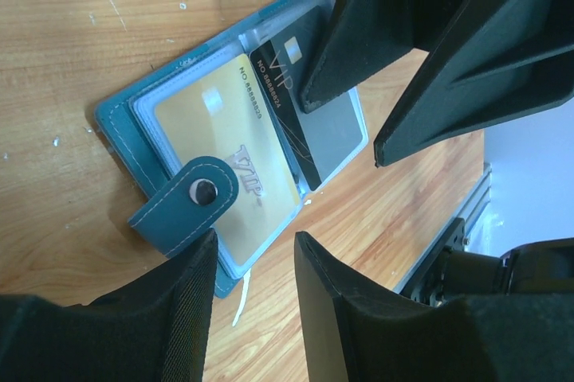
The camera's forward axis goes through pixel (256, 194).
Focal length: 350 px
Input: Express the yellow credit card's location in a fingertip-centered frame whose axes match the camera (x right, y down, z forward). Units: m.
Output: -0.017, -0.050, -0.004
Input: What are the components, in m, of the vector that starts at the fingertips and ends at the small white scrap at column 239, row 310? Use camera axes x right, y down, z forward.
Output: -0.008, 0.044, 0.034
